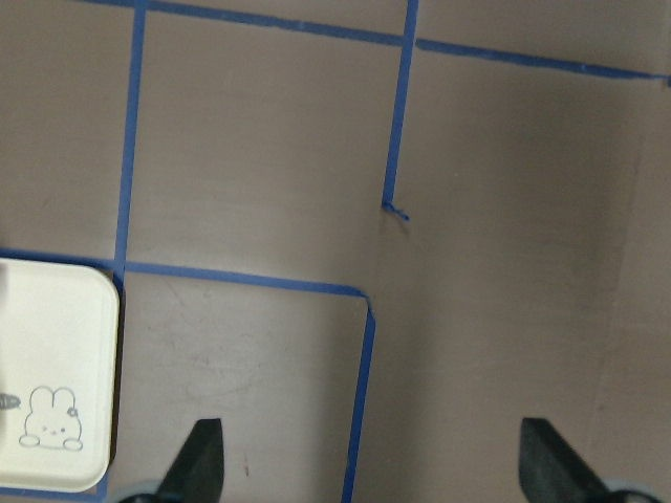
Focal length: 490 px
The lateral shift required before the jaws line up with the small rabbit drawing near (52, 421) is 28.9 centimeters left.
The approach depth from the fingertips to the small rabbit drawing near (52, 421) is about 29.0 centimeters.
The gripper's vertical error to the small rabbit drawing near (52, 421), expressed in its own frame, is 13.8 centimeters down.
